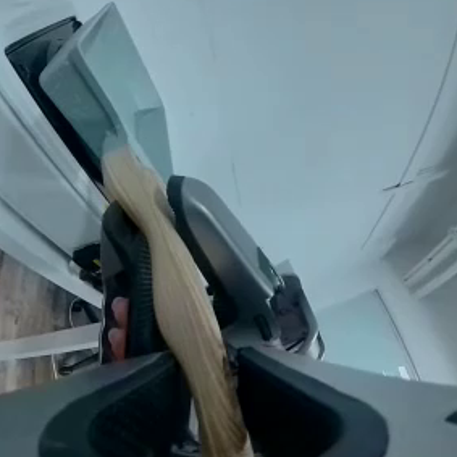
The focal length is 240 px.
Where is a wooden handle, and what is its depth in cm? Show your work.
Location: (189, 327)
Edges: (157, 317), (207, 300)
Apparent span = sqrt((207 - 157)**2 + (317 - 300)**2) = 53 px
Physical span ~ 2.1 cm
Distance from the camera = focal length * physical span / apparent span = 240 * 2.1 / 53 = 9.5 cm
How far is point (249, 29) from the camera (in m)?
0.57
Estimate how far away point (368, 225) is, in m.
1.70
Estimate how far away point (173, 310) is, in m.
0.09
